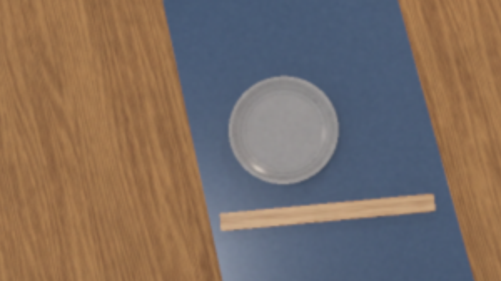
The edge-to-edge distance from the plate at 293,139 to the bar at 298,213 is 3 cm.
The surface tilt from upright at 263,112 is 89°.
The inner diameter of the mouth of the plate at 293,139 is 13 cm.
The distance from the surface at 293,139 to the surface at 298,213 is 9 cm.
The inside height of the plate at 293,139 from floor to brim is 1 cm.
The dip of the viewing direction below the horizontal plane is 78°.
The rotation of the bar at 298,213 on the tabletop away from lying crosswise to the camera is 4°.
